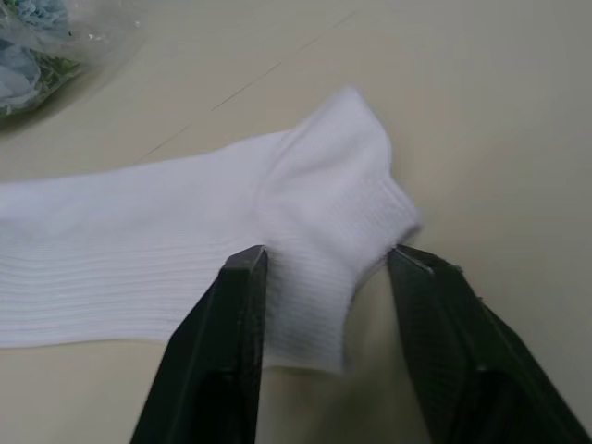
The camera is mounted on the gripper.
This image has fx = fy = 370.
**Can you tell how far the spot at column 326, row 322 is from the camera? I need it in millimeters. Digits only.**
89

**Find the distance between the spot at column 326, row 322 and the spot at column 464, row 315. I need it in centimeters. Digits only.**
3.4

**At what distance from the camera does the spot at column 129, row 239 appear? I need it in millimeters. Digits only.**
142

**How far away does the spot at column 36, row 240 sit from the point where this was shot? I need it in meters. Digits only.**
0.163

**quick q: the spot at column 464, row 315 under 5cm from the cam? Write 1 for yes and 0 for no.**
0

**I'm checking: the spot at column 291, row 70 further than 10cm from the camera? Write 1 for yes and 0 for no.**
1

